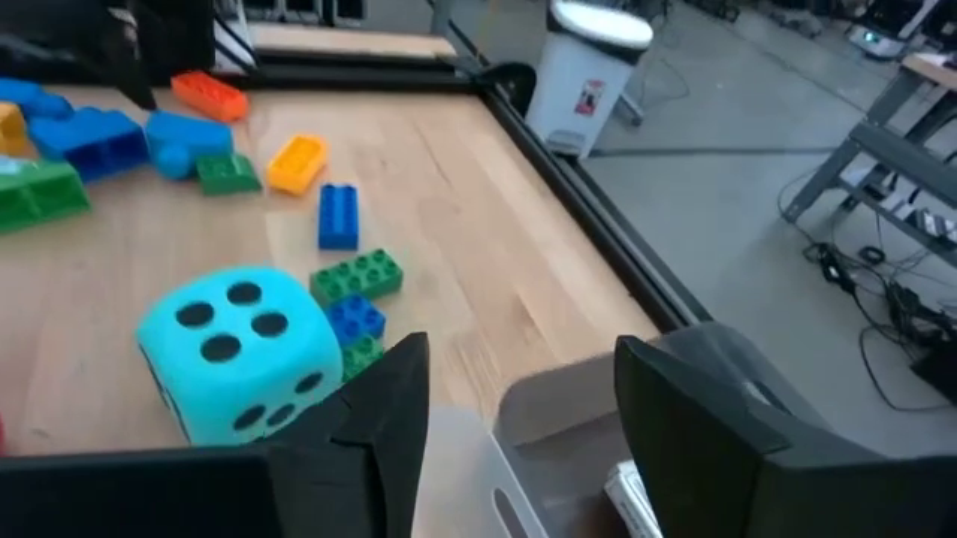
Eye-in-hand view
The cyan die at (239, 351) lies ahead of the gripper tips, along the gripper axis, by 10.7 centimetres.
From the hand's current position, the cyan die at (239, 351) is to the left.
